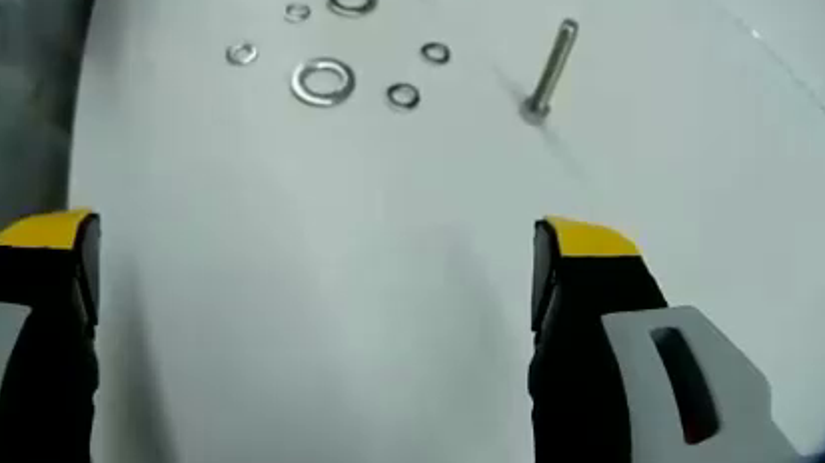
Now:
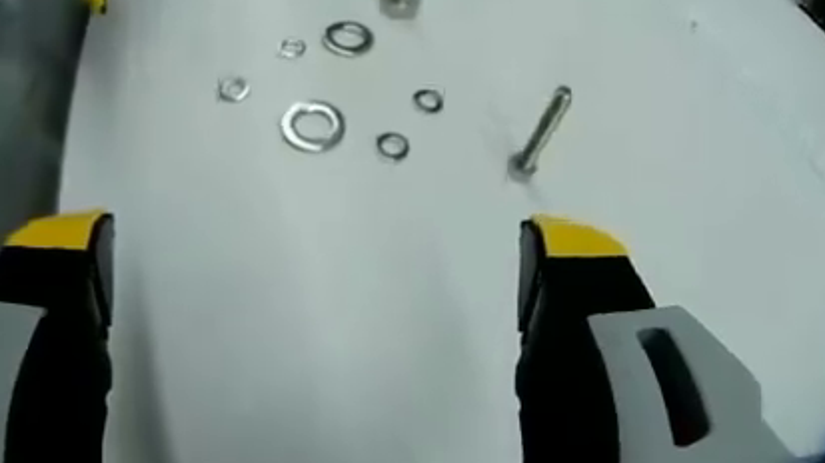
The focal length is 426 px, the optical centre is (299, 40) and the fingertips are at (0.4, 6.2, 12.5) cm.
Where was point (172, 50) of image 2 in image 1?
[177, 24]
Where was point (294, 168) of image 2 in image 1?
[306, 123]
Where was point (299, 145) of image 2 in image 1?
[310, 100]
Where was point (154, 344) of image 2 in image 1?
[152, 338]
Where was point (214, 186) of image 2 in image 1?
[225, 146]
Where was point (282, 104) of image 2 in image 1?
[291, 63]
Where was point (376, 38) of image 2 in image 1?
out of view
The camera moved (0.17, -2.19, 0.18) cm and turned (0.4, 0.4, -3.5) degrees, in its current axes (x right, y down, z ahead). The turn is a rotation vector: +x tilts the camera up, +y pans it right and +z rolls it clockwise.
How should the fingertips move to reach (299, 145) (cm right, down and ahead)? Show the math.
Same point in image 1: (310, 100)
Lens distortion: small
With the camera's turn undone = (310, 100) rotated by (-0.4, -0.4, 3.5) degrees = (303, 103)
Shift in y = 103 - 145 = -42 px
Pixels from centre = 103 - 40 = 63 px
Depth = (focal length × move down - pixels from centre × move ahead) / shift = (426 × (-2.19) - 63 × 0.18) / (-42) = (-932.94 - 11.34) / (-42) = -944.28 / (-42) = 22.5 cm
Right of the camera ≈ 0.0 cm
Down from the camera ≈ 5.7 cm
Offset = (right, down, depth) - fingertips = (0.0, 5.7, 22.5) - (0.4, 6.2, 12.5) = (-0.4, -0.5, 10.0) cm
If I closed now, would that point be between the fingertips? no
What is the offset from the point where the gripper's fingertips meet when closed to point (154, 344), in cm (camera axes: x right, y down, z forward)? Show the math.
Same point in image 1: (152, 338)
Lens distortion: too large to triangulate
Depth by eye ≈ 13.4 cm
Right of the camera ≈ -5.9 cm
Down from the camera ≈ 12.5 cm
Offset = (right, down, depth) - fingertips = (-5.9, 12.5, 13.4) - (0.4, 6.2, 12.5) = (-6.3, 6.3, 0.9) cm
If I closed now, would that point be between the fingertips? no
